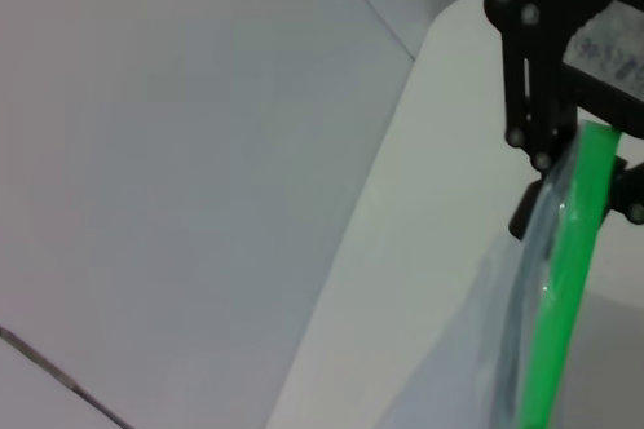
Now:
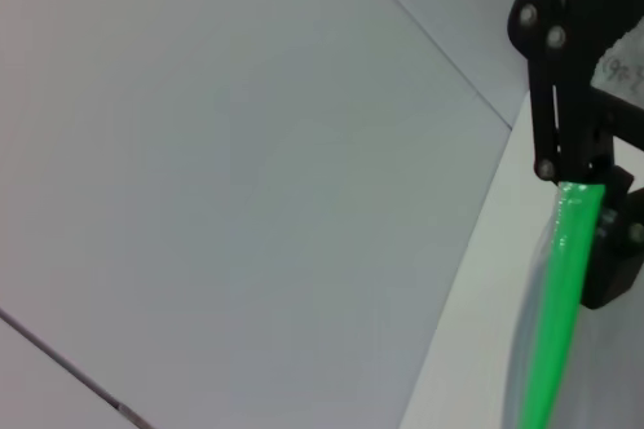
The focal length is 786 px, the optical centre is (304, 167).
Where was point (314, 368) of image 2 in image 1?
[213, 295]
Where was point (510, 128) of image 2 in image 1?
[413, 59]
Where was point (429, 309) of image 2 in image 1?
[329, 237]
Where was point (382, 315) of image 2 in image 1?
[282, 243]
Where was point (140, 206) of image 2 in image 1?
[27, 121]
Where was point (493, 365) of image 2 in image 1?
[391, 291]
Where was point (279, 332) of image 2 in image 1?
[178, 258]
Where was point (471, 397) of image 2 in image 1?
[368, 322]
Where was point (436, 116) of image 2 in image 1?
[343, 43]
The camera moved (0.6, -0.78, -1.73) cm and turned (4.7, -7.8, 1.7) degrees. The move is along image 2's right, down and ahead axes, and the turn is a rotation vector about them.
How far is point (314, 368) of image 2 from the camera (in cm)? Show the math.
In image 1: (213, 295)
Lens distortion: small
Corrected for the turn = (213, 295) rotated by (-4.7, 7.8, -1.7) degrees = (325, 362)
Shift in x = 325 − 314 = 11 px
Pixels from centre = 325 − 304 = 21 px
Depth = (focal length × move right − pixels from centre × move ahead) ÷ shift = (786 × 0.6 − 21 × (-1.73)) ÷ 11 = (471.6 − (-36.33)) ÷ 11 = 507.93 ÷ 11 = 46.2 cm
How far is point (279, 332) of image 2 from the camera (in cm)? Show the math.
In image 1: (178, 258)
Lens distortion: small
Corrected for the turn = (178, 258) rotated by (-4.7, 7.8, -1.7) degrees = (289, 325)
Shift in x = 289 − 279 = 10 px
Pixels from centre = 289 − 304 = -15 px
Depth = (focal length × move right − pixels from centre × move ahead) ÷ shift = (786 × 0.6 − (-15) × (-1.73)) ÷ 10 = (471.6 − 25.95) ÷ 10 = 445.65 ÷ 10 = 44.6 cm
